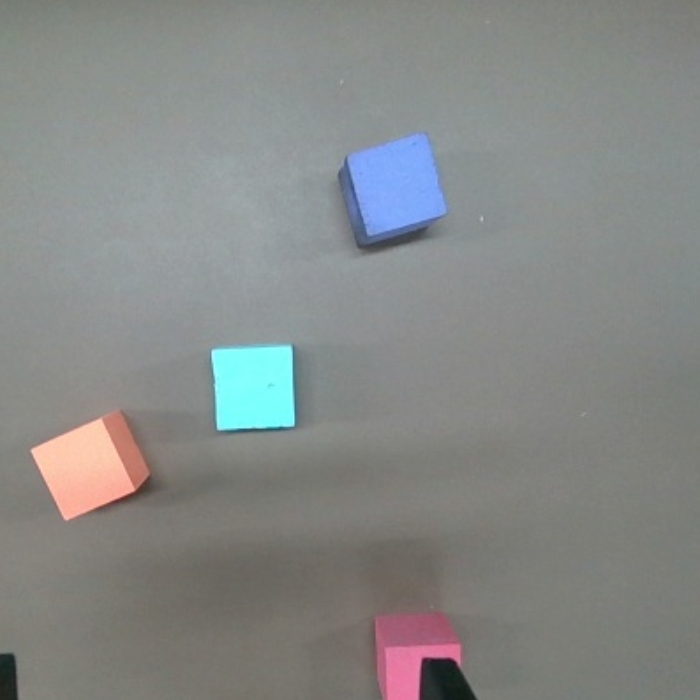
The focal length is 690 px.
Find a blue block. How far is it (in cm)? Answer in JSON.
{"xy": [390, 182], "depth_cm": 47.6}
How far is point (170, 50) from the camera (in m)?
0.521
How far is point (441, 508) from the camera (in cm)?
56.8
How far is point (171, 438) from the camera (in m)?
0.563
